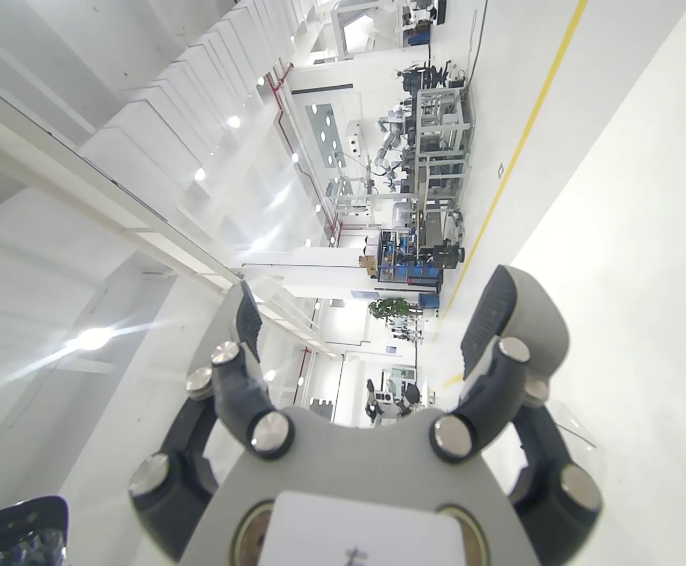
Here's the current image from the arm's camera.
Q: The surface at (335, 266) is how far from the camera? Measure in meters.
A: 7.04 m
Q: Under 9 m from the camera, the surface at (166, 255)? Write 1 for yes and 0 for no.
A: 1
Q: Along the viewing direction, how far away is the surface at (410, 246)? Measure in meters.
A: 5.71 m
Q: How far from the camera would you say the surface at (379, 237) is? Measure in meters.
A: 6.36 m
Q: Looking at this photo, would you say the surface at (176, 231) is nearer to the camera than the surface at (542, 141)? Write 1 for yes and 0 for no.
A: 0
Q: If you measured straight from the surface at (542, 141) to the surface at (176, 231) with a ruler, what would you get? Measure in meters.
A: 6.82 m
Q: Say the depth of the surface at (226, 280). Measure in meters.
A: 6.93 m
